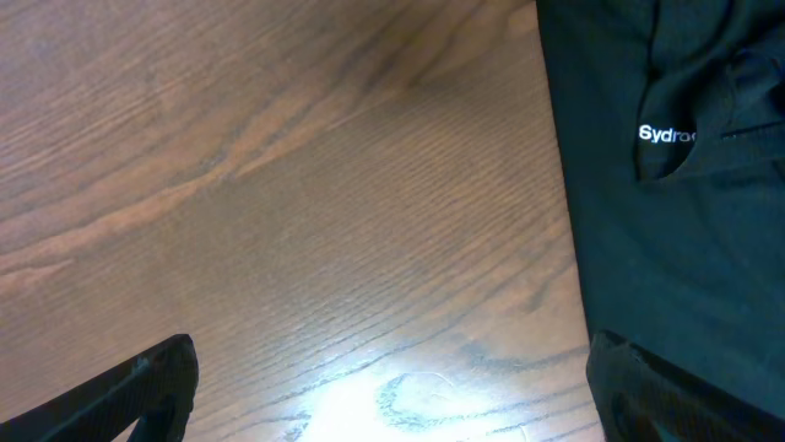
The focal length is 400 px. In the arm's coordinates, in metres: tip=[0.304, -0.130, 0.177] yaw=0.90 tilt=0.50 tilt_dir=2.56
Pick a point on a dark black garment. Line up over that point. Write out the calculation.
Dark black garment: pixel (666, 66)
Going straight down, the gripper lands at: (404, 287)
Error right in the picture ≈ 0.172 m
Error up in the picture ≈ 0.147 m
Picture right, in the arm's axes = (cos(yaw), sin(yaw)) = (cos(0.90), sin(0.90)) = (0.622, 0.783)
Picture up, in the arm's axes = (-sin(yaw), cos(yaw)) = (-0.783, 0.622)
Move = error right × picture right + error up × picture up = 0.172 × (0.622, 0.783) + 0.147 × (-0.783, 0.622) = (-0.008, 0.226) m
Goal = tip + move = (0.304, -0.130) + (-0.008, 0.226) = (0.296, 0.096) m
Distance to move = √((-0.008)² + 0.226²) = 0.226 m
Lined up to begin with (within 0.02 m)? 0.226 ≥ 0.02, so no
